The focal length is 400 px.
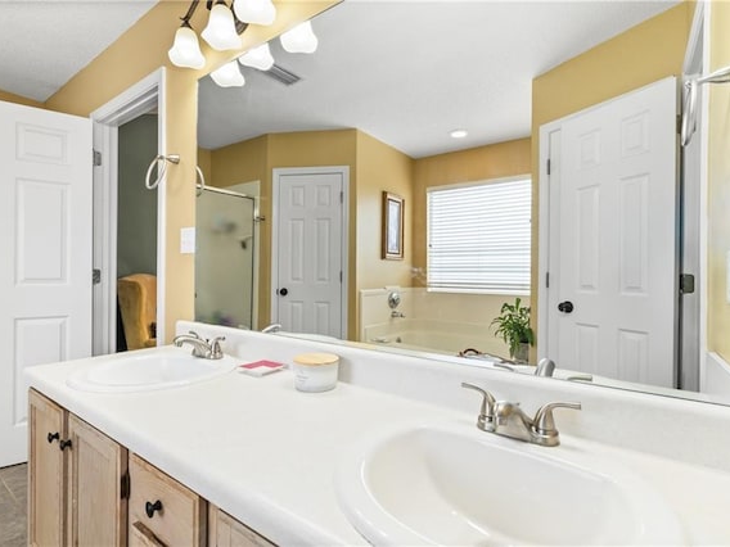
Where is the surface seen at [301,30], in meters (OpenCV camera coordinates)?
(-0.22, -0.84, 1.37)

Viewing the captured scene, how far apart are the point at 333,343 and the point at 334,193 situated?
0.51 meters

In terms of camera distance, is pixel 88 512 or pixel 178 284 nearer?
pixel 88 512

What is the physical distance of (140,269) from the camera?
2625 millimetres

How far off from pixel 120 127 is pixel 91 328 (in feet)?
4.24

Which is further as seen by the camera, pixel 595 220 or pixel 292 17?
pixel 292 17

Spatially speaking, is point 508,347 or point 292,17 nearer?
point 508,347

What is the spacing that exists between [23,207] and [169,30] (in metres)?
1.31

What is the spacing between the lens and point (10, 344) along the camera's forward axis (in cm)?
217

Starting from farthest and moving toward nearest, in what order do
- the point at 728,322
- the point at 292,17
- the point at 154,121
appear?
1. the point at 154,121
2. the point at 292,17
3. the point at 728,322

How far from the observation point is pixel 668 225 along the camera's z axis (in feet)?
2.58

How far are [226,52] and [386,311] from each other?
4.19 feet

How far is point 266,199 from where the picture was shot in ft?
4.96

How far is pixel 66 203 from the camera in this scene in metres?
2.33

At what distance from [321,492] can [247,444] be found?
221mm

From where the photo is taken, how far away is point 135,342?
246 cm

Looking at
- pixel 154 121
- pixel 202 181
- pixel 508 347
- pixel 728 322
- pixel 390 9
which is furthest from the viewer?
pixel 154 121

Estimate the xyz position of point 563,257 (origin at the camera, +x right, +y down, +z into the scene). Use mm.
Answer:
(442, -36, 907)

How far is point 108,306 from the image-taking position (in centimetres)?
247

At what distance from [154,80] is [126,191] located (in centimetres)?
105

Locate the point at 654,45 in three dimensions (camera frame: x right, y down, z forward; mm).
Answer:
(569, -449, 803)

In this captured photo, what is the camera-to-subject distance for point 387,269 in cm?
121

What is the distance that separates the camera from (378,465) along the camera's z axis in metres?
0.70
